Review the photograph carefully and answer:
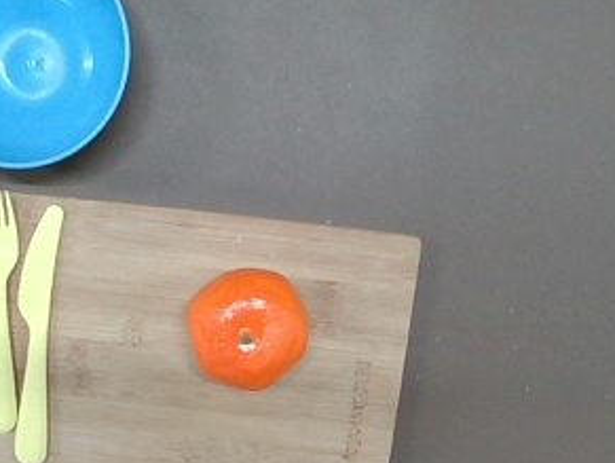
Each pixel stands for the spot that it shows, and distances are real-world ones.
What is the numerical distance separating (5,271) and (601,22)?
406mm

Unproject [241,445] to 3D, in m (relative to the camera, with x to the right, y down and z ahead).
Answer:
(-0.043, 0.142, 0.532)

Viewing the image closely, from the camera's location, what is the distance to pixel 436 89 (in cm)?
54.9

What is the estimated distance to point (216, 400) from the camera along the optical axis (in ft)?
1.737

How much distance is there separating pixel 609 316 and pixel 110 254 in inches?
13.01

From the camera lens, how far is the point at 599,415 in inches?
22.34

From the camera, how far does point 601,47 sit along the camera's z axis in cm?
55.7

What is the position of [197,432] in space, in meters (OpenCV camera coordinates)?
(-0.073, 0.133, 0.529)

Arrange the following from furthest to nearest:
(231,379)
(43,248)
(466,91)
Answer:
(466,91) → (43,248) → (231,379)

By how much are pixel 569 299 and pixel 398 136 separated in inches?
6.16

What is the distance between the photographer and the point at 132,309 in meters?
0.521

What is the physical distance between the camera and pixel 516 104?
554 mm

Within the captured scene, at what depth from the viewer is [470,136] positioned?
552mm

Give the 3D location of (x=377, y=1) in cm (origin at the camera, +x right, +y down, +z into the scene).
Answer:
(4.1, -14.2, 54.3)

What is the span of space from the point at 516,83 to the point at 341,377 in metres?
0.217

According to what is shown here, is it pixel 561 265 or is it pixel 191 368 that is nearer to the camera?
pixel 191 368

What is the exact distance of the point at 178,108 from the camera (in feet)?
1.749

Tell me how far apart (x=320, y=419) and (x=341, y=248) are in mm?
113

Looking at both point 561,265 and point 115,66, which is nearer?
point 115,66

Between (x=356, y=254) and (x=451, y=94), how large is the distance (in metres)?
0.118

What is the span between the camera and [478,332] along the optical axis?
0.557m

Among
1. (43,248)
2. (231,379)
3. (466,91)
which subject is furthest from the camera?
(466,91)

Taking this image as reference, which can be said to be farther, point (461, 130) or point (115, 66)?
point (461, 130)
